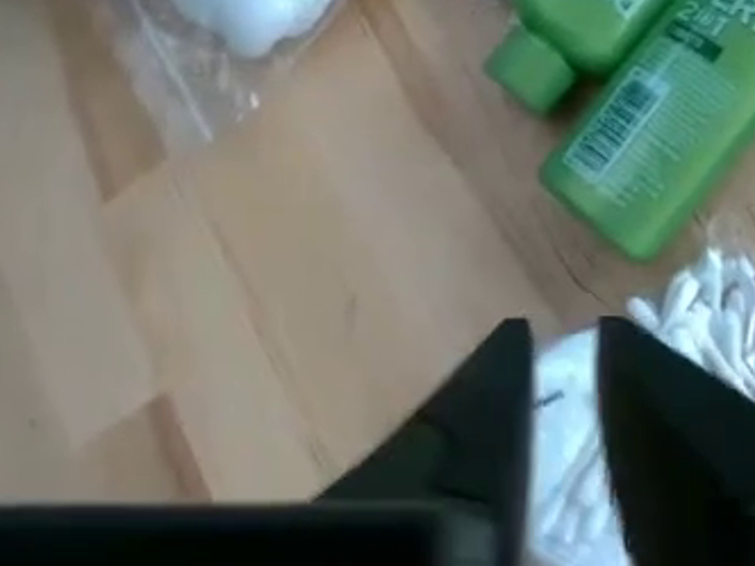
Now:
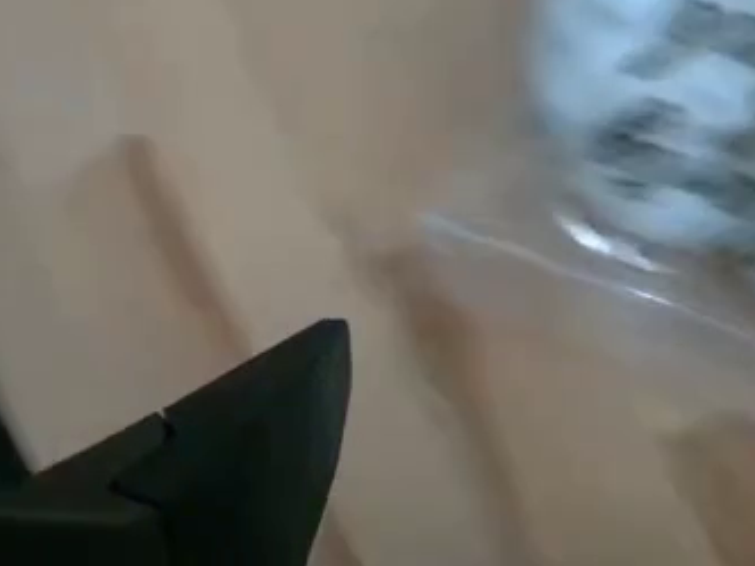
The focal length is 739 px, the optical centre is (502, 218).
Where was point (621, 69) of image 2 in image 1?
hidden
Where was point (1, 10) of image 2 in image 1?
[64, 306]
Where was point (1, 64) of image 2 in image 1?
[59, 347]
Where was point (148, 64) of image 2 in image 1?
[175, 341]
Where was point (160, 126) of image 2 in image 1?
[180, 388]
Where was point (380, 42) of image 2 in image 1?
[348, 316]
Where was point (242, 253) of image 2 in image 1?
[239, 488]
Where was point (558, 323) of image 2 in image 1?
hidden
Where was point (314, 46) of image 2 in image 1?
[300, 322]
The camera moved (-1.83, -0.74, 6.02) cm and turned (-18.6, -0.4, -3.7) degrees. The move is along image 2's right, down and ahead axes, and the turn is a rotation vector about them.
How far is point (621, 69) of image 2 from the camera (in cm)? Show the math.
Match in image 1: hidden, so can't triangulate
Depth ≈ 13.0 cm
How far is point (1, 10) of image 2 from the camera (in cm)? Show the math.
Match in image 1: (64, 306)
Lens distortion: too large to triangulate
Depth ≈ 19.6 cm
